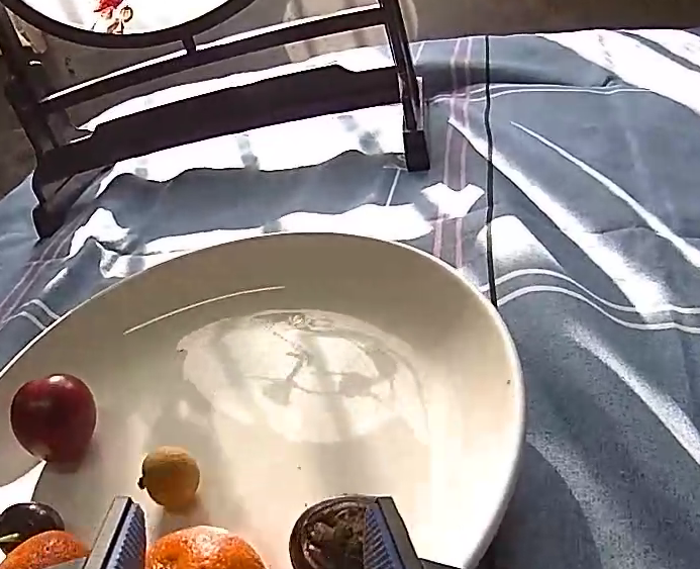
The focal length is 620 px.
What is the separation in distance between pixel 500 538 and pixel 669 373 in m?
0.111

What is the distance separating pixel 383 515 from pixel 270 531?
11.8cm

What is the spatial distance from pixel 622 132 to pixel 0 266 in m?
0.524

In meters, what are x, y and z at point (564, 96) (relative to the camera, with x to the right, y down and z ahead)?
(0.189, -0.165, 0.505)

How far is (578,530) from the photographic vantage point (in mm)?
191

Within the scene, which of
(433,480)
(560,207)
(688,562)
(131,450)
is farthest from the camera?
(560,207)

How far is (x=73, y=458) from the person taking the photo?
0.254 meters

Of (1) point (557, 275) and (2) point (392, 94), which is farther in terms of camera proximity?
(2) point (392, 94)

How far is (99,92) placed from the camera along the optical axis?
1.685 feet

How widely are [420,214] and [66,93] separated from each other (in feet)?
1.169

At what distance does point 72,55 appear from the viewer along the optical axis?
1248mm

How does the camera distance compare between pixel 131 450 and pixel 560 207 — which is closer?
pixel 131 450

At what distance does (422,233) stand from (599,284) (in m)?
0.113

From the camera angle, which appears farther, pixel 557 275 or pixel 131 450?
pixel 557 275

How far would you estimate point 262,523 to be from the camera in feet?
0.712

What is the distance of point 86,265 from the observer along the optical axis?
1.379 ft

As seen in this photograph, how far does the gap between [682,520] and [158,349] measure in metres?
0.258

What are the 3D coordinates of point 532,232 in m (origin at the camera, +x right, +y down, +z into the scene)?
(0.105, -0.031, 0.347)

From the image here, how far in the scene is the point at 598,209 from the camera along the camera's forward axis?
355 millimetres

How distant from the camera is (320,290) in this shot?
1.020 ft

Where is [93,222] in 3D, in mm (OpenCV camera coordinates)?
(-206, -54, 474)

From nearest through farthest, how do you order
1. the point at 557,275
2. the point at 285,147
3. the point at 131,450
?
1. the point at 131,450
2. the point at 557,275
3. the point at 285,147

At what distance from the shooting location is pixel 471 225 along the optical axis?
13.89 inches
